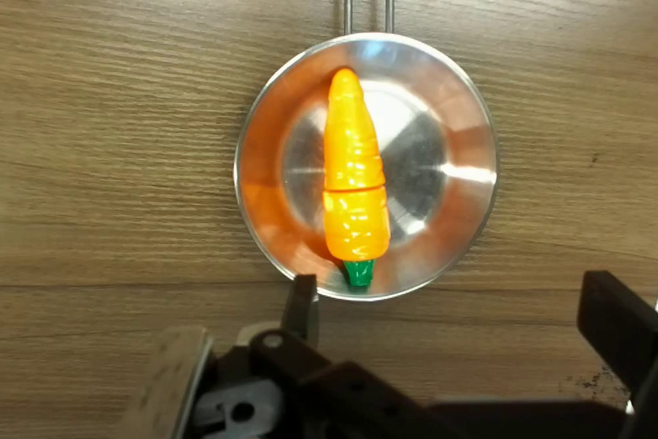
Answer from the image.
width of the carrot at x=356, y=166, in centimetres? 3 centimetres
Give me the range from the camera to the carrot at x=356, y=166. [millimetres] 242 millimetres
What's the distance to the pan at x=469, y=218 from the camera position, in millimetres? 278 millimetres
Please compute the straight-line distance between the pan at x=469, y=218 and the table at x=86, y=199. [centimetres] 21 centimetres
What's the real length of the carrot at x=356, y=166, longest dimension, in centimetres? 12 centimetres
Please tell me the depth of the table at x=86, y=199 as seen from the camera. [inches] 10 inches
